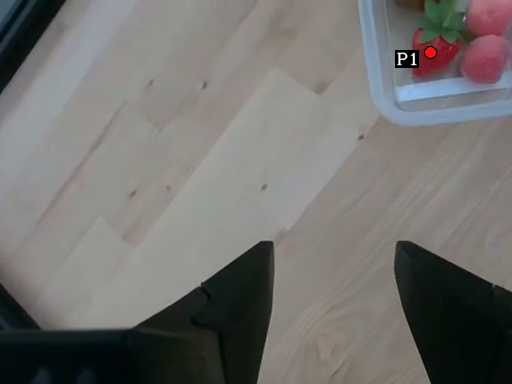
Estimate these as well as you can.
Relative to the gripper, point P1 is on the right.
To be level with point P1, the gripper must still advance 15.8 cm.
